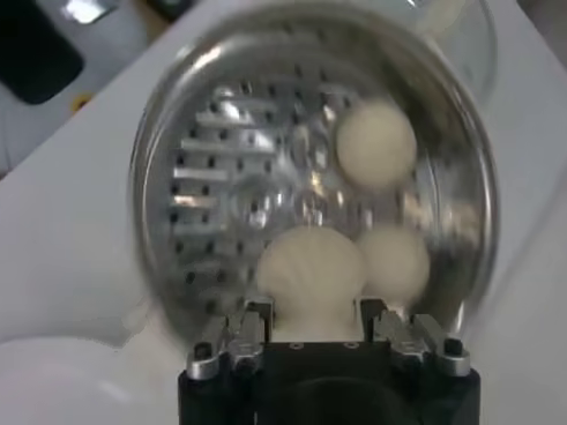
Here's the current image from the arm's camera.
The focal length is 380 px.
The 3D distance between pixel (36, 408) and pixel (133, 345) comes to 232 mm.
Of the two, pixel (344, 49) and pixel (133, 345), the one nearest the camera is pixel (133, 345).
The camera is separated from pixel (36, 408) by 390 mm.
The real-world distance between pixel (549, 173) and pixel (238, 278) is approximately 573 mm.
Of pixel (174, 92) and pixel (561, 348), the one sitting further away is pixel (561, 348).
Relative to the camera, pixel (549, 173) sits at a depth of 614 mm.
